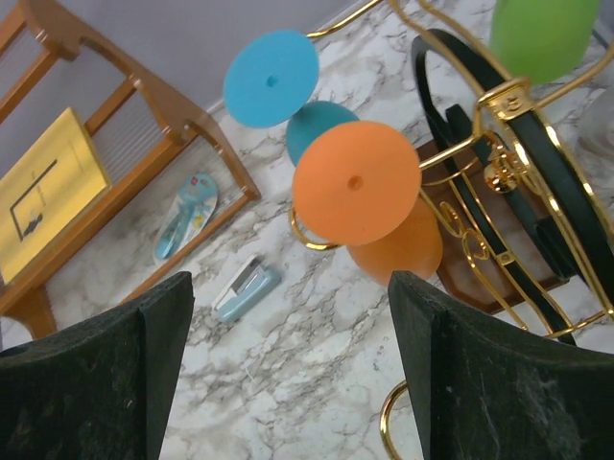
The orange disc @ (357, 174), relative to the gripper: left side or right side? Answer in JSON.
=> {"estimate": "right"}
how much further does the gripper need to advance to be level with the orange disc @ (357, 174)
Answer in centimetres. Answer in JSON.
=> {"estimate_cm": 8.1}
